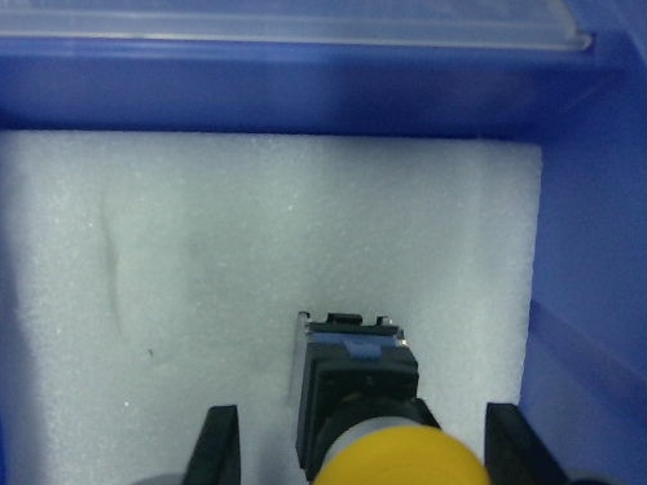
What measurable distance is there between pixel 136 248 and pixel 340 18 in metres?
0.091

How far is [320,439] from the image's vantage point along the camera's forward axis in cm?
14.8

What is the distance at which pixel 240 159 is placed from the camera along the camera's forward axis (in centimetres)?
17.9

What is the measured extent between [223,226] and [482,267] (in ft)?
0.271

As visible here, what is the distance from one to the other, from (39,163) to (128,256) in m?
0.037

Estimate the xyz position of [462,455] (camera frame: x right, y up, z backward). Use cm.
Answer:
(2.8, -4.3, -12.5)

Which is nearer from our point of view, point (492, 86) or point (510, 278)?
point (492, 86)

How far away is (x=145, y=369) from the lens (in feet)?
0.621

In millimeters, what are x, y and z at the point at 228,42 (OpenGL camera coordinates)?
(-22, 47, -139)

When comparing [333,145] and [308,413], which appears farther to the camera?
[333,145]

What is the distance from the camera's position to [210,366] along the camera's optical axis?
19.1 centimetres

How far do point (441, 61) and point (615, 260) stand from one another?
66 mm

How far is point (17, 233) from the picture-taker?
177 millimetres

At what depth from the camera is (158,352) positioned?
18.9 centimetres

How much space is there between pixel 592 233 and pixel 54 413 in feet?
0.553

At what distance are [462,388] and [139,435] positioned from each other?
106mm

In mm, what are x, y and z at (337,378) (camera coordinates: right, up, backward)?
(3, -34, -154)

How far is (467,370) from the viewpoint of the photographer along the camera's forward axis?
200 millimetres

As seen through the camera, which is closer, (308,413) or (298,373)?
(308,413)

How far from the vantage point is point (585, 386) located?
16.8 centimetres

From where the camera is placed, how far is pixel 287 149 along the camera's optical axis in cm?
18.0
